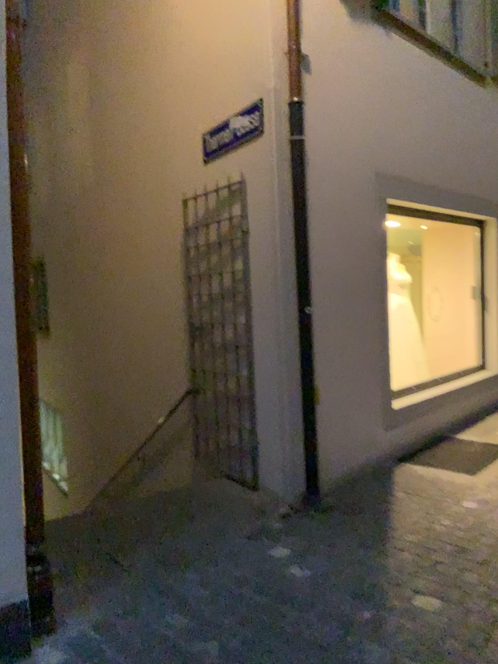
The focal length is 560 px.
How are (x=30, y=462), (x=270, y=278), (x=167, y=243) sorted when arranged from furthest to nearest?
1. (x=167, y=243)
2. (x=270, y=278)
3. (x=30, y=462)

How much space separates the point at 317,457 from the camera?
388 cm

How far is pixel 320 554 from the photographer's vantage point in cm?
289

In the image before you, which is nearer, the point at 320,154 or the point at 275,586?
the point at 275,586

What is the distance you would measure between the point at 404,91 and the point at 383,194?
3.11 ft

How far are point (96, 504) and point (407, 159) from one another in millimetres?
3626

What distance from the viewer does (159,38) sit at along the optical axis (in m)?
4.51

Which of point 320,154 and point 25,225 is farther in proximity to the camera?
point 320,154

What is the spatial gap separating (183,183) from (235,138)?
86 cm

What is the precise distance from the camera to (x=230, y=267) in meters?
3.97

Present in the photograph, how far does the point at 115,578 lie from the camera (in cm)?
271

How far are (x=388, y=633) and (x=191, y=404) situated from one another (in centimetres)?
271

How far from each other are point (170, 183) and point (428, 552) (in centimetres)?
335

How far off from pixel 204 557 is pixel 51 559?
79 cm

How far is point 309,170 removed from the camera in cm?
376

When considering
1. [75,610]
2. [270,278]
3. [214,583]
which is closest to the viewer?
[75,610]

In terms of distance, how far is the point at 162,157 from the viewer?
4.68m

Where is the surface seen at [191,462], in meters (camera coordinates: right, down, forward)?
(-0.47, 1.07, 4.62)

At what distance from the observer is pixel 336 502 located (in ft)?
11.8

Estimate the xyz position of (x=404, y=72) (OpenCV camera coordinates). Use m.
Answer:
(1.31, -2.18, 4.70)

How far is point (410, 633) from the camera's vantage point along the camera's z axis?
2238 mm

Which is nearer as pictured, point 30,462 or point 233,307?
point 30,462

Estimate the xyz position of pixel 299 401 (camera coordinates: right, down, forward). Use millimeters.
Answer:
(320, 446, 3592)
